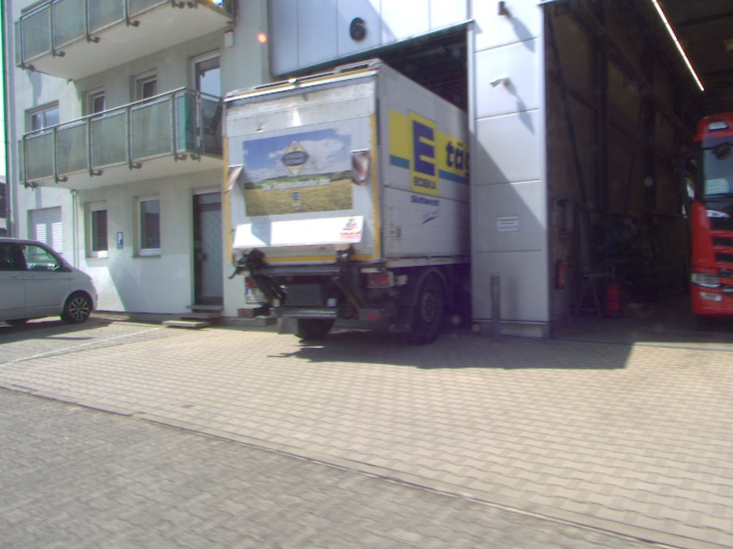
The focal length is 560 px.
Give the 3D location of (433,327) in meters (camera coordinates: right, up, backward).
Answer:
(1.02, -0.78, -8.42)

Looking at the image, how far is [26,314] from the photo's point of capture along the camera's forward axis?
12789 mm

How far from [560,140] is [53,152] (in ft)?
37.4

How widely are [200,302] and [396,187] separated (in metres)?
7.21

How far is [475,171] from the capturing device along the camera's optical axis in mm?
8649

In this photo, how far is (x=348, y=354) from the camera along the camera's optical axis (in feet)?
26.2

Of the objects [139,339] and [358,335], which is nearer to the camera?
[358,335]

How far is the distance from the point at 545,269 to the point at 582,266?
3639mm

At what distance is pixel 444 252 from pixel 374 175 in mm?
2087

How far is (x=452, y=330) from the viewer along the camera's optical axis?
9.64 meters

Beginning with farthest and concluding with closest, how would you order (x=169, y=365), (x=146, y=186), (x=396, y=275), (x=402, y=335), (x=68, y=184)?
(x=68, y=184) → (x=146, y=186) → (x=402, y=335) → (x=169, y=365) → (x=396, y=275)

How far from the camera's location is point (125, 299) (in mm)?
14561

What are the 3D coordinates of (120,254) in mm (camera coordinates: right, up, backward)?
(-5944, 467, -14699)

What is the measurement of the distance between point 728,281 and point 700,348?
1.68 meters

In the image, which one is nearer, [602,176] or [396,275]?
[396,275]

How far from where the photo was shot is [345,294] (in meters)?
7.97

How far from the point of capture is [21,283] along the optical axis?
1266 cm

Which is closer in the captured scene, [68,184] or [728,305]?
[728,305]

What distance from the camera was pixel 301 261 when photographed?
7.67 meters

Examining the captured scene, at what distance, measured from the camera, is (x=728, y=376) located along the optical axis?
5.49 metres

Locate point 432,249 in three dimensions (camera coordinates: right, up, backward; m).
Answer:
(0.99, 0.35, -8.21)

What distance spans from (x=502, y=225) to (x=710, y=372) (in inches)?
140

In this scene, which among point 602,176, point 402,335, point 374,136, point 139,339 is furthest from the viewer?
point 602,176
